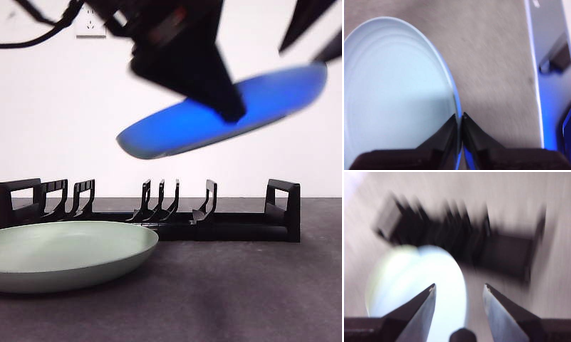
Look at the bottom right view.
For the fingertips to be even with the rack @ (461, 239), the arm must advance 26.0 cm.
